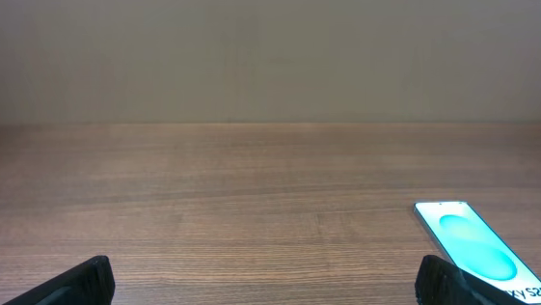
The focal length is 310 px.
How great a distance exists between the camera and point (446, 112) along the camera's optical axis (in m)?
0.647

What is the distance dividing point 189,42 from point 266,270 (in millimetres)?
426

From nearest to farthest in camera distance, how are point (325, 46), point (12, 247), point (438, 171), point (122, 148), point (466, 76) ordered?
1. point (12, 247)
2. point (438, 171)
3. point (122, 148)
4. point (325, 46)
5. point (466, 76)

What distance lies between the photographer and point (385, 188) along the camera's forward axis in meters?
0.436

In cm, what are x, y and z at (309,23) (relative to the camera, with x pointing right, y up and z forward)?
(6.7, 22.5, 55.4)

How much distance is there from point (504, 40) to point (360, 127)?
1.002 feet

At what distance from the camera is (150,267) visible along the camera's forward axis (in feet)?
1.011

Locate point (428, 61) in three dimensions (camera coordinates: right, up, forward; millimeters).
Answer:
(299, 172, 595)

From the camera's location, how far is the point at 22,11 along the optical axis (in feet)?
1.716

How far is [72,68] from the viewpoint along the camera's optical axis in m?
0.571

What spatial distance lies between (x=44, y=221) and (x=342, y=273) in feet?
1.143

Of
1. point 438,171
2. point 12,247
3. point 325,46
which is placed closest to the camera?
point 12,247

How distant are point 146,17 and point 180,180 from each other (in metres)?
0.297

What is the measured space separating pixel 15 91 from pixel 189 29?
0.357 m

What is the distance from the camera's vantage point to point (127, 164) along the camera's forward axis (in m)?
0.485

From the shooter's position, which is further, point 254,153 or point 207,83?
point 207,83

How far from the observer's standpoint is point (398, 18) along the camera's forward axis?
1.825ft

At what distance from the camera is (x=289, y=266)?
0.312 metres

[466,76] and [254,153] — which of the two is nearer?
[254,153]

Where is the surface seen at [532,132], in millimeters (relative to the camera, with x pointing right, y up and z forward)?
(511, 38, 609)

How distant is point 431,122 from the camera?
2.132ft

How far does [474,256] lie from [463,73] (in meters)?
0.420

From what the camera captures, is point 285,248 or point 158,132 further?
point 158,132
